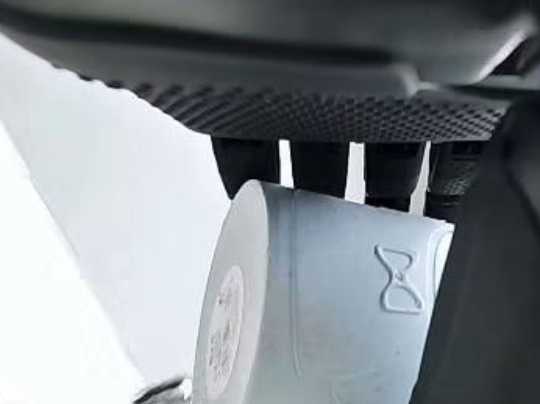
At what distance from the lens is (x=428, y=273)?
9.6 centimetres

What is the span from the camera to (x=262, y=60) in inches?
2.09

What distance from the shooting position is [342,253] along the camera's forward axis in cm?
9.6

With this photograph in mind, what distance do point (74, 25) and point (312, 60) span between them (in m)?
0.025

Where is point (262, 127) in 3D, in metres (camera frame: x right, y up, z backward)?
(-0.001, 0.013, -0.088)

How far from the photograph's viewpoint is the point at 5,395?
394 mm

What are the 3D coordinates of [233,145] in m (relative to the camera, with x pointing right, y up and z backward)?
(-0.008, 0.014, -0.125)

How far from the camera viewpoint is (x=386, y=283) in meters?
0.094

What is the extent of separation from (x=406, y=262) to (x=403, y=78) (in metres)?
0.054

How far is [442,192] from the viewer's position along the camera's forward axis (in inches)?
4.92

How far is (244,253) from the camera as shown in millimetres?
107

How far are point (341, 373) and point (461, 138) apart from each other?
0.165 feet

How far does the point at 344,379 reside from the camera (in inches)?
3.38

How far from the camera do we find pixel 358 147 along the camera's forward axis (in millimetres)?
129

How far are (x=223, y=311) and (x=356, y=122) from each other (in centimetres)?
5.7

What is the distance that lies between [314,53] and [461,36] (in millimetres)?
15

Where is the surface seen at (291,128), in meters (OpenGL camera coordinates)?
(0.004, 0.013, -0.087)
